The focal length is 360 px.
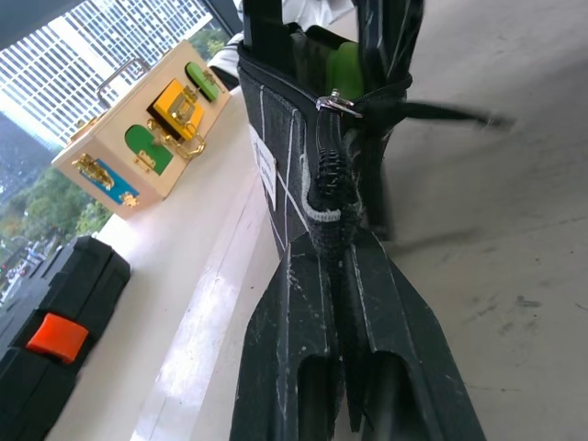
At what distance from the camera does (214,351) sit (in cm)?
21.4

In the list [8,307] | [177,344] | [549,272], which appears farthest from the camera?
[8,307]

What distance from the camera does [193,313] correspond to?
254mm

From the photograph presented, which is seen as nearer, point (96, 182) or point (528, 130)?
point (528, 130)

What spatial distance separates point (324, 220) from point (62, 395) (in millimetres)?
306

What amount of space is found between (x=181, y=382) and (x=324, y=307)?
18.3cm

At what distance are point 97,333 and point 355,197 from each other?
32.0 centimetres

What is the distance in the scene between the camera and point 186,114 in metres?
0.511

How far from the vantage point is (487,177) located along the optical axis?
0.579 ft

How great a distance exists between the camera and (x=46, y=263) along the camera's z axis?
1.198ft

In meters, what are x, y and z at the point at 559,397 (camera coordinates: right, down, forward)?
(0.076, 0.050, 0.107)

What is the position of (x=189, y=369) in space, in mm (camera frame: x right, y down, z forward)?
(-65, 85, 216)

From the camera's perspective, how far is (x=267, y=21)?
159 millimetres

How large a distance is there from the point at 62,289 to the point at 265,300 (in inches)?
12.07

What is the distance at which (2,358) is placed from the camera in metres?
0.259

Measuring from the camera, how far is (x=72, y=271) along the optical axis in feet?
1.051

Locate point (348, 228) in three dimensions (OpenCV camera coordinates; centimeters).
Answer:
(1.0, 0.1, 7.4)

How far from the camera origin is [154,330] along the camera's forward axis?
10.73 inches

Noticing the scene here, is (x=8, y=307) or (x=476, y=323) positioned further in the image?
(x=8, y=307)

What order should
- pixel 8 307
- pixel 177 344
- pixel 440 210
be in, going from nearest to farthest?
1. pixel 440 210
2. pixel 177 344
3. pixel 8 307

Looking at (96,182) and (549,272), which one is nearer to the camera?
(549,272)

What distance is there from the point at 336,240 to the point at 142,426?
20.0 centimetres

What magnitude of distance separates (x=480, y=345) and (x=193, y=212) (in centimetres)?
31.2
